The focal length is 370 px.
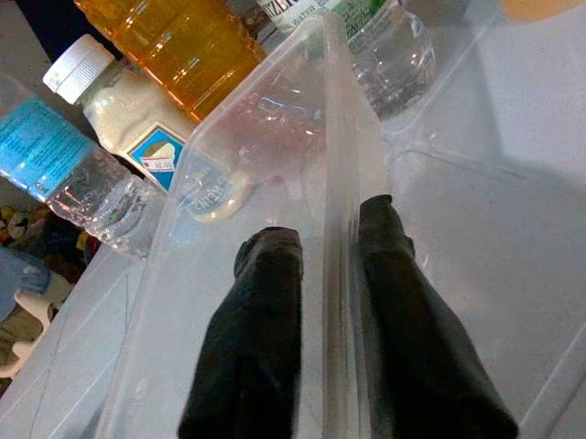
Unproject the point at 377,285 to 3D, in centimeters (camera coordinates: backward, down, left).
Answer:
(-6.7, 1.3, -1.5)

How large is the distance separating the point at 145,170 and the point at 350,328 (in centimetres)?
19.9

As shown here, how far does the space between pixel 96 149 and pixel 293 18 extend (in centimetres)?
20.1

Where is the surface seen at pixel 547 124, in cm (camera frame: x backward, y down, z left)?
(-12.6, -3.1, -8.6)

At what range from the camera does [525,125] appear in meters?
0.132

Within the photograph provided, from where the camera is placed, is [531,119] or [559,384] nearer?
[559,384]

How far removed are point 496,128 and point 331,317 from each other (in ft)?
0.337

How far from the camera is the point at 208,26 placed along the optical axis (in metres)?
0.185

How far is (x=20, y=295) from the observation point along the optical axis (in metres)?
1.020

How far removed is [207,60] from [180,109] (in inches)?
1.68

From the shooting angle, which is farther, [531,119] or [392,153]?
[392,153]

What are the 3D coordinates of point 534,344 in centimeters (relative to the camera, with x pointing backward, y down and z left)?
(-9.0, 3.1, -5.8)

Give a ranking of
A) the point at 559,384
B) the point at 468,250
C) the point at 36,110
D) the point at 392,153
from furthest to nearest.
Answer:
the point at 36,110 > the point at 392,153 > the point at 468,250 > the point at 559,384

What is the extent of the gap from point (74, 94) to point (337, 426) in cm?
22.2

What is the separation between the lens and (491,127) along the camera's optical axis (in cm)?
14.1

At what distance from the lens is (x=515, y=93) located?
5.67 inches

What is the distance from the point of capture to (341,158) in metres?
0.131

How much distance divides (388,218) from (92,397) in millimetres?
230

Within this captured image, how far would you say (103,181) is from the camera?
291 mm

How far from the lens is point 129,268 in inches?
13.36

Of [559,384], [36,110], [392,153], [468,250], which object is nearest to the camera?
[559,384]

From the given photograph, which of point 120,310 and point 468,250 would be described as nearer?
point 468,250

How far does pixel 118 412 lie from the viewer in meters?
0.169
